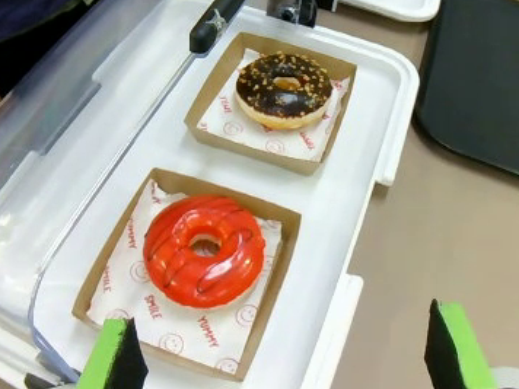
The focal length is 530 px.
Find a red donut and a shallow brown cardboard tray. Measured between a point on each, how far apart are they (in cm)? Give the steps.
Red donut: at (200, 280), depth ≈ 36.7 cm
Shallow brown cardboard tray: at (171, 181), depth ≈ 43.2 cm
Gap in the image plane ≈ 7.4 cm
Depth gap = 43.2 − 36.7 = 6.5 cm
Distance = √(gap in the image plane² + depth gap²) = √(7.4² + 6.5²) = 9.8 cm
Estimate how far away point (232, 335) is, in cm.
37.8
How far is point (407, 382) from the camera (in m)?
0.366
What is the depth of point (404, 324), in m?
0.396
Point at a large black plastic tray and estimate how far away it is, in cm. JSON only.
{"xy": [513, 96], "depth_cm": 56.4}
